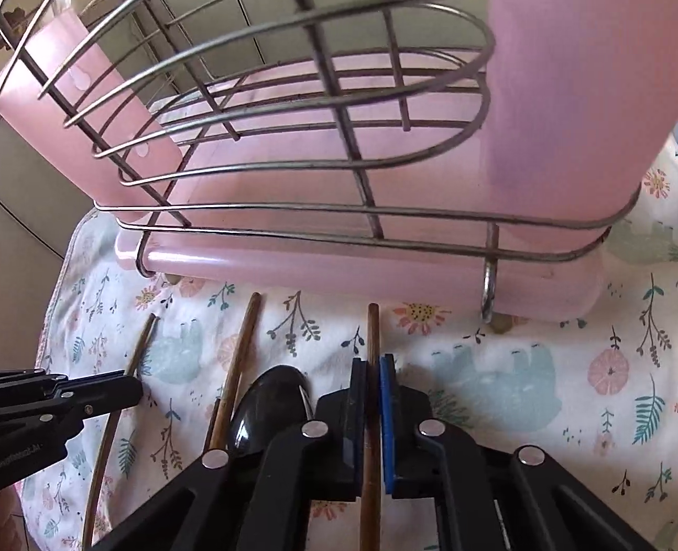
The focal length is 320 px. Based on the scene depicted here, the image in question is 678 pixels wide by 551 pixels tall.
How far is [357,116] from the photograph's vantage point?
0.502 feet

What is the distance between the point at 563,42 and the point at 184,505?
0.402ft

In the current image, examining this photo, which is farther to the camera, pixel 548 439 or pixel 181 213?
pixel 181 213

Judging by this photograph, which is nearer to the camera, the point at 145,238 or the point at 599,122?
the point at 599,122

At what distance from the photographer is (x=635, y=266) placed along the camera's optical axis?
0.107 metres

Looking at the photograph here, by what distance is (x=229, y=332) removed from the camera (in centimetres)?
15.7

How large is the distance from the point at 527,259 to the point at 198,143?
196 mm

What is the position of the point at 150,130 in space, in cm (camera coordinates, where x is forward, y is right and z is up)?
(14.4, -10.6, 8.0)

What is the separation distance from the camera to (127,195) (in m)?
0.147

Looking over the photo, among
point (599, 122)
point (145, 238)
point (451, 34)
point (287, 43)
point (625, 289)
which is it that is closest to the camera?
point (599, 122)

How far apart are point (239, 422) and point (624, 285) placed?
0.625 feet

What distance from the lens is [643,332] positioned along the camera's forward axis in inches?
3.85

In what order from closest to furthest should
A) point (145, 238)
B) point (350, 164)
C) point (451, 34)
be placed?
point (350, 164)
point (145, 238)
point (451, 34)

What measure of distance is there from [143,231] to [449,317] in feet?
0.561

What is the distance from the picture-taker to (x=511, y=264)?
0.320 feet

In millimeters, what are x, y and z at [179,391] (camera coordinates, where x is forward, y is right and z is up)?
(151, -87, -61)

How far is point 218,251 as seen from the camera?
0.465 feet

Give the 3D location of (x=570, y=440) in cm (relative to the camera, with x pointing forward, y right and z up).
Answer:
(9.1, 9.1, -6.6)

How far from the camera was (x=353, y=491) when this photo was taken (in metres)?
0.066

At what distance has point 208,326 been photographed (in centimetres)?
16.3

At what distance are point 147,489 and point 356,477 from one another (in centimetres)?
15.1

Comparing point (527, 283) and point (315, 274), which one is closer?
point (527, 283)

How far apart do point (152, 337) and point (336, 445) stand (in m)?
0.149
